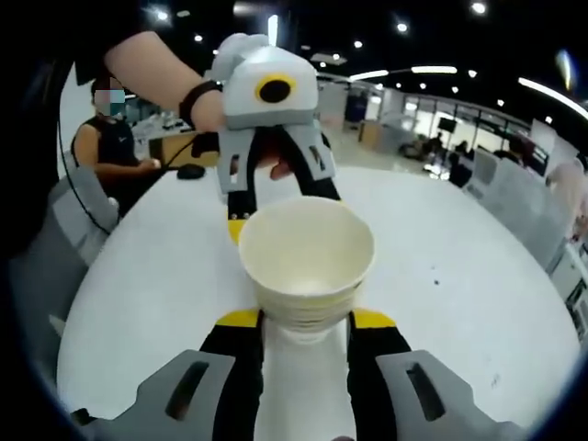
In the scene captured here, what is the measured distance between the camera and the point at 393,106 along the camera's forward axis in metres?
4.475

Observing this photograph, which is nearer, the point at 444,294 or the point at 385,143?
the point at 444,294

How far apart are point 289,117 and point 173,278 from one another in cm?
24.1

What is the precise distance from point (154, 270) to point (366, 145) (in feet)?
17.798

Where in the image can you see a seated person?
(110, 147)

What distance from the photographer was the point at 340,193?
0.469 metres

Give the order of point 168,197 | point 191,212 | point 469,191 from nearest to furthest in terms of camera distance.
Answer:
point 191,212, point 168,197, point 469,191

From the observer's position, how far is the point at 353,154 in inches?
162.72

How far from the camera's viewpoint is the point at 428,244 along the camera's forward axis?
32.5 cm

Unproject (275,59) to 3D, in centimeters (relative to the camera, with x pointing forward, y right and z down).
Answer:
(10.0, -2.0, -11.6)

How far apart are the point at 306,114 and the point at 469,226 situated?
551mm

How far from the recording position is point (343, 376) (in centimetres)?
14.1

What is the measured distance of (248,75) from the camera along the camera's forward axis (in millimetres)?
103

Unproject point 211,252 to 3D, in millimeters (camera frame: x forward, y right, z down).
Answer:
(265, -136, 42)

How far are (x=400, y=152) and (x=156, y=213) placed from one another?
18.333 ft

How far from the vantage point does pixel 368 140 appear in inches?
183.95

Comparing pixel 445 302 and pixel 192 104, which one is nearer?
pixel 192 104

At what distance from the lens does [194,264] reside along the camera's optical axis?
24.0 centimetres
